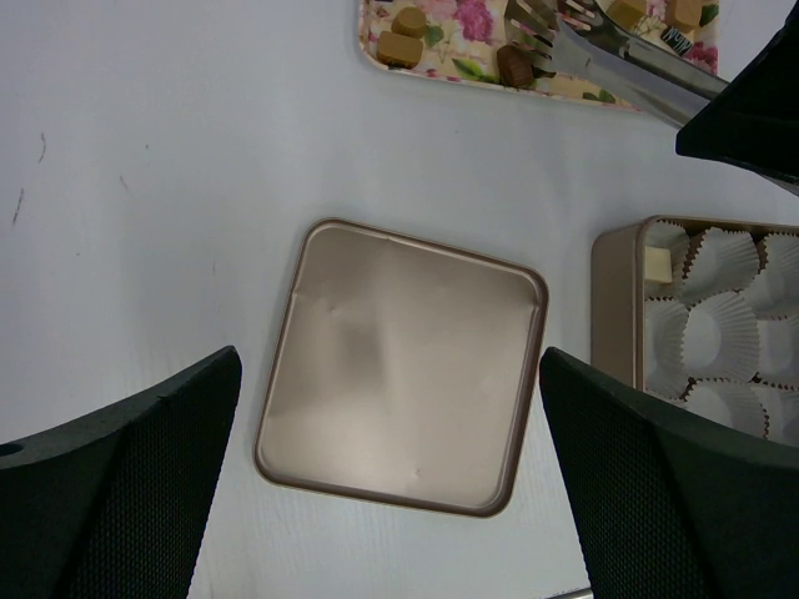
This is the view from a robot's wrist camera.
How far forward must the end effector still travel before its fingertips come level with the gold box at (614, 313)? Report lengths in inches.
5.4

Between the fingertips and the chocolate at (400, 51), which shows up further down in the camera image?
the fingertips

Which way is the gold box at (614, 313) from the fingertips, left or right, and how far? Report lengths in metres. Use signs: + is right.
+0.160

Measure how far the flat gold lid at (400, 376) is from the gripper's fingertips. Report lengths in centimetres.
20.7

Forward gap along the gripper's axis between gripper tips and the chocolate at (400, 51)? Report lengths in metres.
0.278

